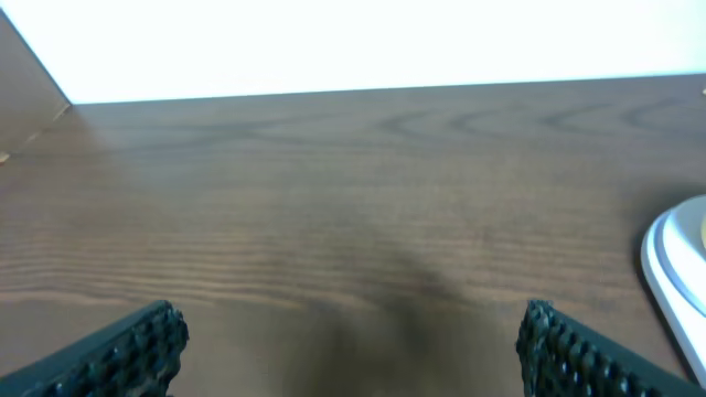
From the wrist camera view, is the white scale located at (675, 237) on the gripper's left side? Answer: nope
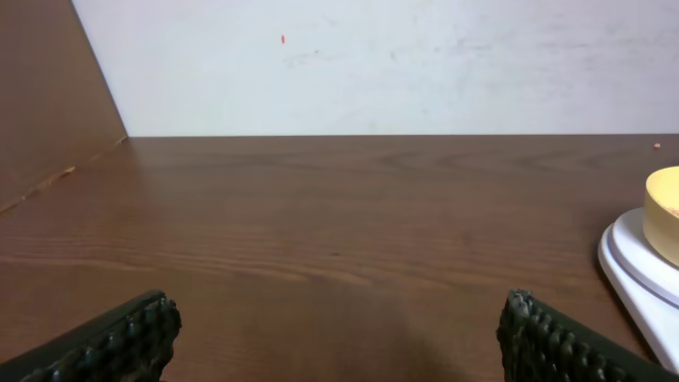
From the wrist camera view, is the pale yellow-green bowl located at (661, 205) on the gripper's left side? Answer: nope
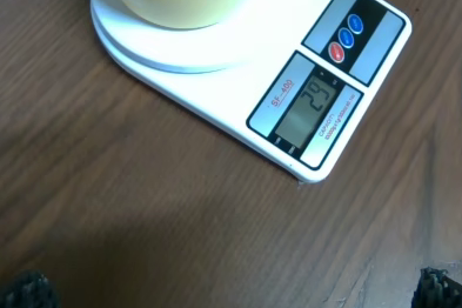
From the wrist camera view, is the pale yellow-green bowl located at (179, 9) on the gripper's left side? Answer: yep
